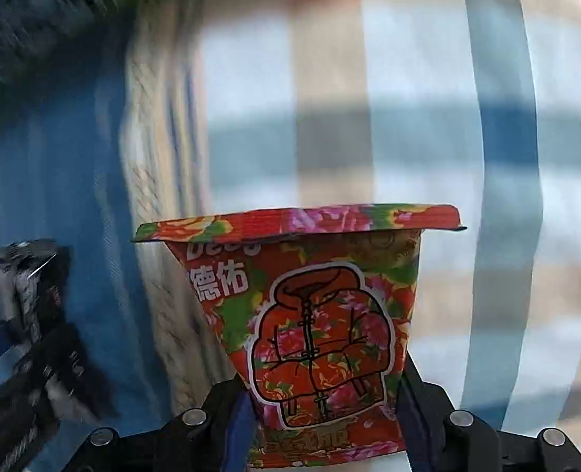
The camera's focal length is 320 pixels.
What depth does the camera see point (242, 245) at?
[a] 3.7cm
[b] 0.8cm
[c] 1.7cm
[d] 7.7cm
[d]
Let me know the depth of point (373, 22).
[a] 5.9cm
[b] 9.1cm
[b]
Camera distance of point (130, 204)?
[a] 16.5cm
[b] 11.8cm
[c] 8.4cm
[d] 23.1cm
[b]
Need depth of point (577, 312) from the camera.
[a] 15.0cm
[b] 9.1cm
[b]
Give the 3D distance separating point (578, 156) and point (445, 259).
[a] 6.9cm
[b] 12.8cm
[a]
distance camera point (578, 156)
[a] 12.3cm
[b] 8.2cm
[b]
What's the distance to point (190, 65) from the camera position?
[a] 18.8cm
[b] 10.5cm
[b]
